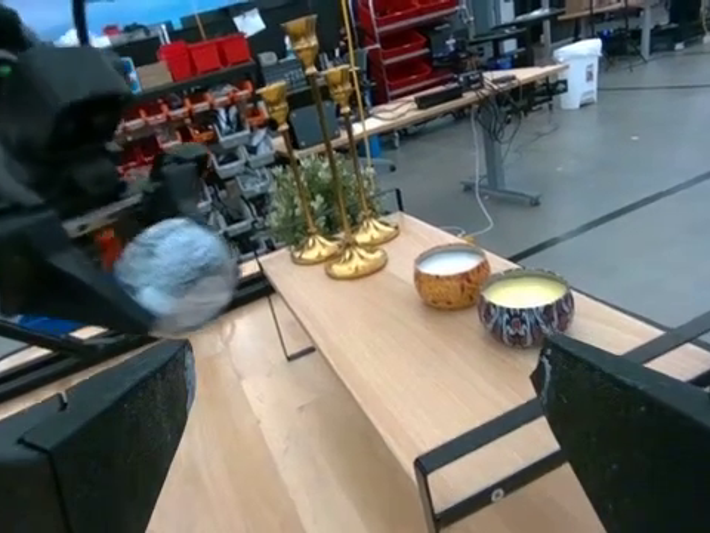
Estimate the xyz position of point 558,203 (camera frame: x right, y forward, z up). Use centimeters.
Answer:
(125.8, 309.1, 39.1)

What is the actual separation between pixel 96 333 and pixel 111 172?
2.220 ft

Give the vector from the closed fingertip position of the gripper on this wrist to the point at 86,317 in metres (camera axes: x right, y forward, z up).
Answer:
(-0.134, 0.116, -0.006)

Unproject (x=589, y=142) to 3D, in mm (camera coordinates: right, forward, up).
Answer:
(1888, 4036, 1001)

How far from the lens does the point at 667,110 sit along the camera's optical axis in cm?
438.1

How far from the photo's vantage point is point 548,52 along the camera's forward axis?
5.412 m

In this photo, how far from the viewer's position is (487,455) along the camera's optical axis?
0.265 m

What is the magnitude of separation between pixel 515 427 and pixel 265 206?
7.914ft

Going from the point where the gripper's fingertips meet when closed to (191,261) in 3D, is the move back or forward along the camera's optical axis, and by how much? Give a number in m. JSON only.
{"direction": "forward", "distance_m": 0.117}

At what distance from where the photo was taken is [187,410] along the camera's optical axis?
0.098 metres

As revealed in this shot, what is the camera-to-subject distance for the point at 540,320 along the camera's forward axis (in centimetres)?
32.1

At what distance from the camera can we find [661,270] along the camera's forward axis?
2.206 metres

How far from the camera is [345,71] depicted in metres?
0.499

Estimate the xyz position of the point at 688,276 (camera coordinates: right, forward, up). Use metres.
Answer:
(1.405, 2.130, -0.042)

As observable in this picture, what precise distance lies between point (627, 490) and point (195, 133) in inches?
97.52

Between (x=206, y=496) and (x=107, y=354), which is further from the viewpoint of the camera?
(x=107, y=354)

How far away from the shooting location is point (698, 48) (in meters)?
6.169

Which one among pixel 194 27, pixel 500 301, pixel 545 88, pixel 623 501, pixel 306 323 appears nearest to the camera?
pixel 623 501

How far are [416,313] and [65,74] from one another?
0.976 feet

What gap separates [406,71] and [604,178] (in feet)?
8.945

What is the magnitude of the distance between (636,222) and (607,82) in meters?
3.961

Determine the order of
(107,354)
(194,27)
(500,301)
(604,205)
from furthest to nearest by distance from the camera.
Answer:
(194,27) > (604,205) > (107,354) > (500,301)

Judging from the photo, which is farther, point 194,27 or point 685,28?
point 685,28

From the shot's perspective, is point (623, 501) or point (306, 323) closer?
point (623, 501)

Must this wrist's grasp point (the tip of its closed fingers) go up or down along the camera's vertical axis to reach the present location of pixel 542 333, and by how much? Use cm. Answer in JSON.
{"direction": "down", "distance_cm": 2.5}

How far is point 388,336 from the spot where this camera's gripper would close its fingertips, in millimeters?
279

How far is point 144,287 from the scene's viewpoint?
21.9cm
